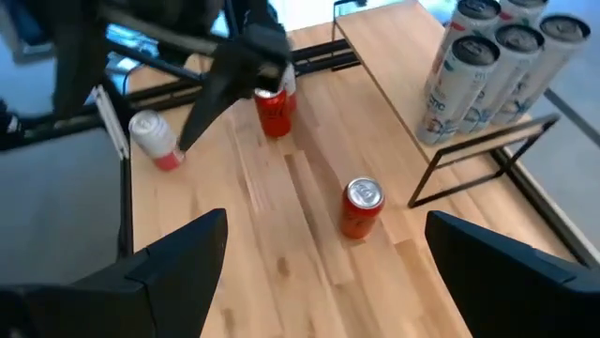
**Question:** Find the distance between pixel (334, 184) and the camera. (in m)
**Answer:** 0.605 m

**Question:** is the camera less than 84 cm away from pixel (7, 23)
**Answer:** nope

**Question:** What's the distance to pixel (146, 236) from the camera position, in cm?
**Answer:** 56.0 cm

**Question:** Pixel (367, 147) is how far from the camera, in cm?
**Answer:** 64.8 cm

